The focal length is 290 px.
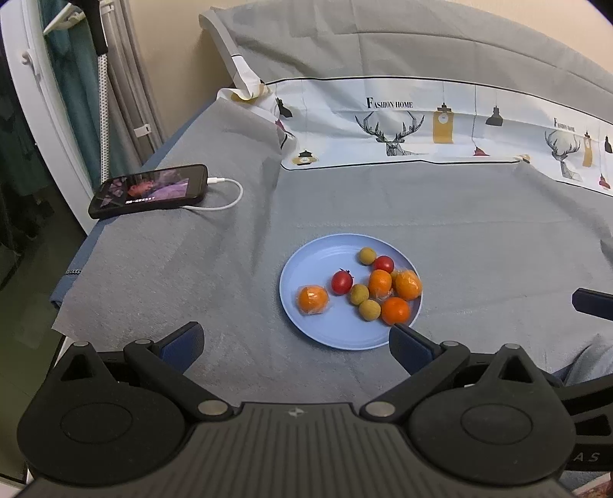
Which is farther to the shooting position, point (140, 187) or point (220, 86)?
point (220, 86)

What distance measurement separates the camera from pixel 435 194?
534mm

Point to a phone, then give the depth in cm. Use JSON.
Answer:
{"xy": [149, 190], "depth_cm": 30.9}

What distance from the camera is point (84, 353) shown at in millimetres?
73

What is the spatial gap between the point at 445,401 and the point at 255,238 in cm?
37.5

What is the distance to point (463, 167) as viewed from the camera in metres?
0.580

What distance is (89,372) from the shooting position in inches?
2.76

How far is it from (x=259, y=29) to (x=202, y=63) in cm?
30.6

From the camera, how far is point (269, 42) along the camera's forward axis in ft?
1.799

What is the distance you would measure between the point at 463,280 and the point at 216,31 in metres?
0.724

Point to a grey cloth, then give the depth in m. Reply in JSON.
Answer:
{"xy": [441, 215], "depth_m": 0.493}

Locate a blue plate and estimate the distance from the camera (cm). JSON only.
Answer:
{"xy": [307, 276], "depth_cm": 40.7}

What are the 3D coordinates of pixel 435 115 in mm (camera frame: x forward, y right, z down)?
(620, 357, -369)

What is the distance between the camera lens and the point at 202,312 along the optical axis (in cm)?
27.0

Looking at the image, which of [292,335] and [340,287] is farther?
[340,287]

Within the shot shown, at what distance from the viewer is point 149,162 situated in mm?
391

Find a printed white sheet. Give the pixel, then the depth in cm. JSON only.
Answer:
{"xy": [422, 126], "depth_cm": 64.8}

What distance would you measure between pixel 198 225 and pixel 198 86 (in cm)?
76.7

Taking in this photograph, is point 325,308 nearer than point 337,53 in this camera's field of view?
Yes

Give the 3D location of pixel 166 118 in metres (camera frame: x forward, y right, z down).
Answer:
(0.895, -0.496, -0.513)

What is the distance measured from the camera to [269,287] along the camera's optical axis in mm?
388
